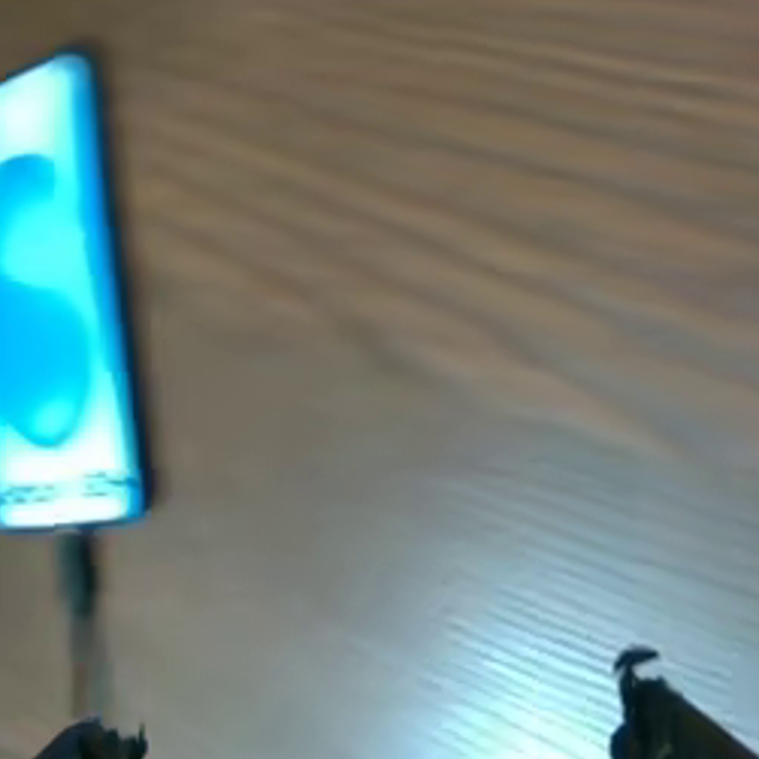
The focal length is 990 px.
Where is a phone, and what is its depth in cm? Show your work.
Location: (25, 164)
Opposite edges: (12, 77), (68, 524)
Apparent size = √((68 − 12)² + (524 − 77)²) = 450 px
Actual size ≈ 15.3 cm
Distance from the camera = focal length × actual size / apparent size = 990 × 15.3 / 450 = 33.7 cm
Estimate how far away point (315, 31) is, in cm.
28.0
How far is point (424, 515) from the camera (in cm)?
27.2
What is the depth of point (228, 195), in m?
0.30
